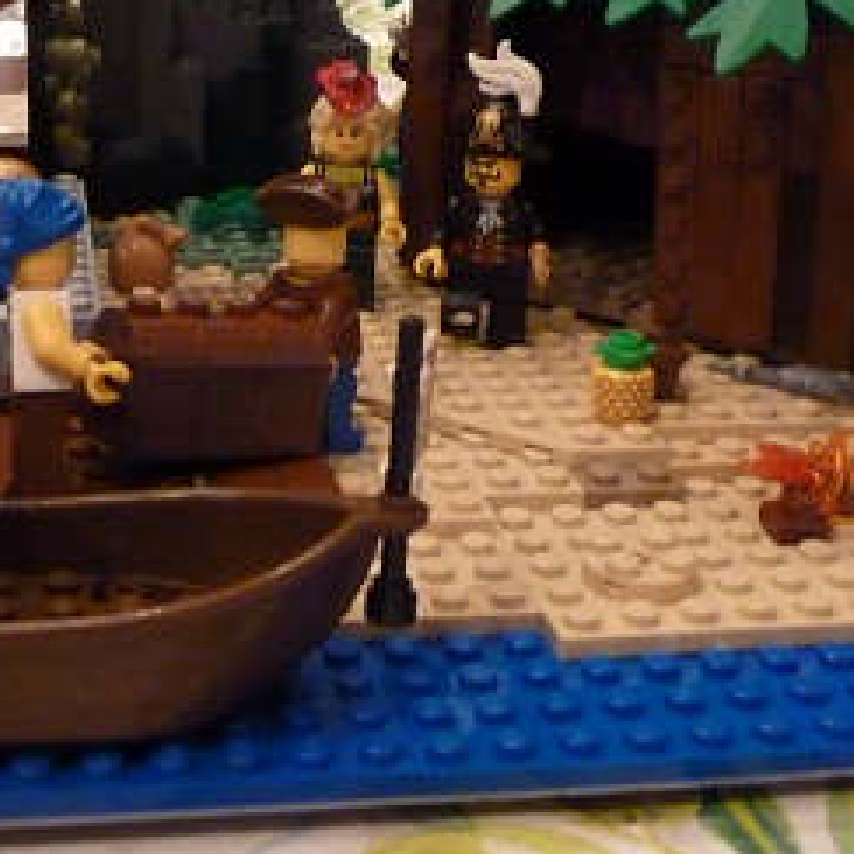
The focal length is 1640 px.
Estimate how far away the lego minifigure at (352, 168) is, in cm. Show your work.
Opposite edges: (341, 57), (363, 309)
True size ≈ 5.0 cm
Size in pixels = √((363 − 341)² + (309 − 57)²) = 253 px
Distance from the camera = focal length × true size / size in pixels = 1640 × 5.0 / 253 = 32.4 cm
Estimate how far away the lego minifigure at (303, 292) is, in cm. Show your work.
Opposite edges: (302, 174), (321, 451)
True size ≈ 4.4 cm
Size in pixels = √((321 − 302)² + (451 − 174)²) = 278 px
Distance from the camera = focal length × true size / size in pixels = 1640 × 4.4 / 278 = 26.0 cm
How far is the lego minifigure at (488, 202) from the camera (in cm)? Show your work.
Opposite edges: (535, 64), (461, 338)
True size ≈ 5.3 cm
Size in pixels = √((535 − 461)² + (338 − 64)²) = 284 px
Distance from the camera = focal length × true size / size in pixels = 1640 × 5.3 / 284 = 30.6 cm
